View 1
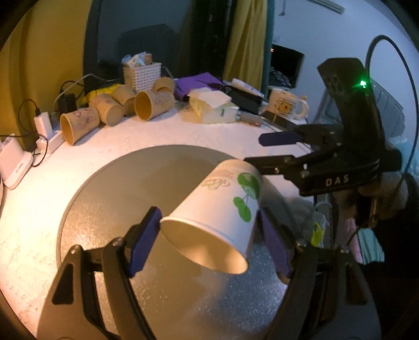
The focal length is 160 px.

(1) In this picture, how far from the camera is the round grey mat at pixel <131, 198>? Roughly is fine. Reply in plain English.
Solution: Roughly 7 inches from the viewpoint.
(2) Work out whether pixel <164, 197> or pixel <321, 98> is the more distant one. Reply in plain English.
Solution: That's pixel <321, 98>.
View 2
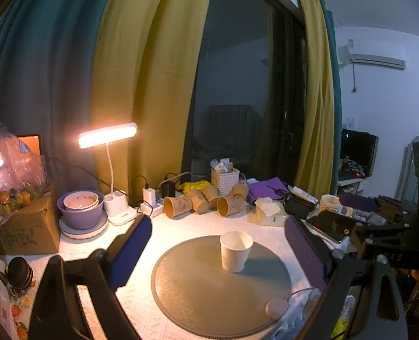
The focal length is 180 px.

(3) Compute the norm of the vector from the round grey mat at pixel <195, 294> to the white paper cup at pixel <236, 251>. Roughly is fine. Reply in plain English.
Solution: About 5 inches.
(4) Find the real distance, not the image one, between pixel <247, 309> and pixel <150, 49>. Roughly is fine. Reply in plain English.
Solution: Approximately 30 inches.
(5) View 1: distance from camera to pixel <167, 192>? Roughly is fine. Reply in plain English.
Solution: Around 8 inches.
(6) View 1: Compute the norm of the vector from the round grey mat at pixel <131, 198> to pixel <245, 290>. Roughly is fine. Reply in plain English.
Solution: Straight line: 7 inches.
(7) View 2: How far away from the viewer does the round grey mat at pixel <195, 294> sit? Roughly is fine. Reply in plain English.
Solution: About 11 inches from the camera.
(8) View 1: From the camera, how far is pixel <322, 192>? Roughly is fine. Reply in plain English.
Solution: Maybe 4 inches.
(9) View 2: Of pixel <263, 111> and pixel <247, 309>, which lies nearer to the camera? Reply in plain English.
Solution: Pixel <247, 309>, by the look of it.
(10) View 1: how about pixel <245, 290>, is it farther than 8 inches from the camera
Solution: no
